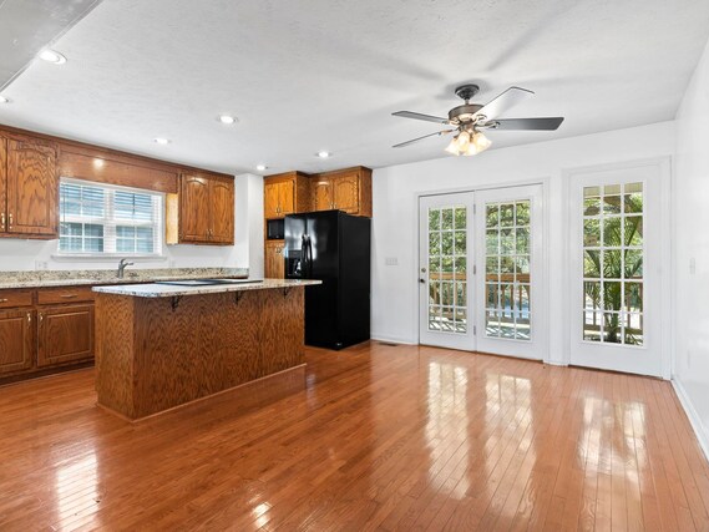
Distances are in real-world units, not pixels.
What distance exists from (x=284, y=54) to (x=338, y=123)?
1326 mm

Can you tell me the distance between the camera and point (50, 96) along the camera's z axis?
3.05 metres

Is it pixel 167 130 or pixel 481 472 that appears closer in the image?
pixel 481 472

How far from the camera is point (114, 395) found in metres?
2.90

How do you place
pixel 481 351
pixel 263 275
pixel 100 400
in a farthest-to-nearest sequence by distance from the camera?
1. pixel 263 275
2. pixel 481 351
3. pixel 100 400

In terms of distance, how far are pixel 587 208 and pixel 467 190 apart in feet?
4.28

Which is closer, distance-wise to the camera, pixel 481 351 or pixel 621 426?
pixel 621 426

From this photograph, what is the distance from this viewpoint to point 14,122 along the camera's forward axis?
11.8 feet

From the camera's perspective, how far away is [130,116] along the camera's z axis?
138 inches

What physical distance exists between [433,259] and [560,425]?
283cm

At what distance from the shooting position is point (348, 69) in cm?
273

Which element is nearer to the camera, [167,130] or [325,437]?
[325,437]

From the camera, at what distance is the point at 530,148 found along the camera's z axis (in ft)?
15.0

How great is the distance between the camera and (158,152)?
4695 mm

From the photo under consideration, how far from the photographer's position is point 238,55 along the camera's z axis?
8.26 ft

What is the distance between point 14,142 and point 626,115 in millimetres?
5711

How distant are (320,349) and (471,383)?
2064mm

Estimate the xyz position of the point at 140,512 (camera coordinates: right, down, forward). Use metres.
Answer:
(-0.96, 1.10, 1.75)

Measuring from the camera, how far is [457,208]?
5.14m

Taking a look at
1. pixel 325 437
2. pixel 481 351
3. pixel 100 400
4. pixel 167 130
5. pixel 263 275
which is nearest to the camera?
pixel 325 437

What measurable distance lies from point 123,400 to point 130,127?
2.56 meters

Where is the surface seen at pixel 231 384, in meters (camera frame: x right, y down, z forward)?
(-1.09, 1.04, 3.47)

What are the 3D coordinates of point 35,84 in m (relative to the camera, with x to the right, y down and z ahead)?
(-2.34, -1.33, 2.83)
